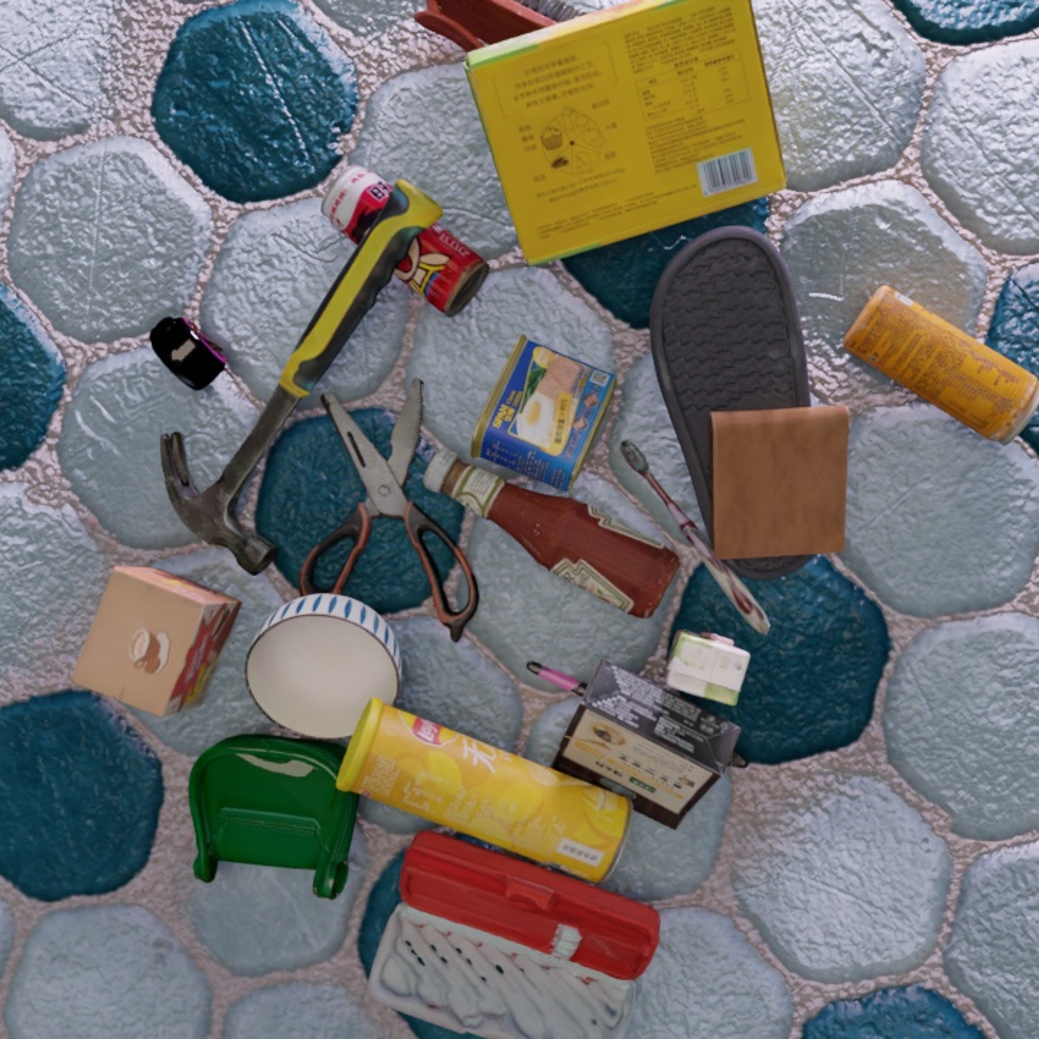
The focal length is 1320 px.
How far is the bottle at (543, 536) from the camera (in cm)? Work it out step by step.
Edges: (430, 461), (666, 592)
Physical size ≈ 20.8 cm
Size in pixels = √((666 - 430)² + (592 - 461)²) = 270 px
Depth = focal length · physical size / size in pixels = 1320 · 20.8 / 270 = 101.7 cm
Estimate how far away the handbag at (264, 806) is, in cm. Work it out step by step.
Edges: (189, 809), (357, 809)
Physical size ≈ 12.9 cm
Size in pixels = 357 - 189 = 168 px
Depth = focal length · physical size / size in pixels = 1320 · 12.9 / 168 = 101.4 cm
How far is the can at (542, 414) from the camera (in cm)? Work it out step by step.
Edges: (571, 358), (519, 474)
Physical size ≈ 9.8 cm
Size in pixels = √((571 - 519)² + (474 - 358)²) = 127 px
Depth = focal length · physical size / size in pixels = 1320 · 9.8 / 127 = 101.9 cm
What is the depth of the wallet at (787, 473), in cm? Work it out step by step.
Edges: (779, 408), (779, 557)
Physical size ≈ 11.0 cm
Size in pixels = 557 - 408 = 149 px
Depth = focal length · physical size / size in pixels = 1320 · 11.0 / 149 = 97.4 cm
